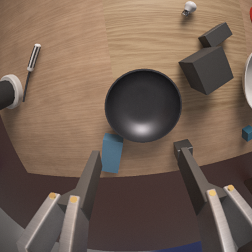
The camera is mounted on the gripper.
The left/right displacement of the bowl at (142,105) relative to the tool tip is sixteen millimetres to the right.
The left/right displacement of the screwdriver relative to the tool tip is two hundred twenty-six millimetres to the left.
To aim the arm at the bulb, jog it one hundred one millimetres to the right and one hundred ninety-five millimetres up.
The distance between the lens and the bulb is one hundred eighty-six millimetres.
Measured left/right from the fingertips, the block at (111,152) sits fifty-one millimetres to the left.
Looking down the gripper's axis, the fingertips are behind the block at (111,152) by one hundred forty-five millimetres.
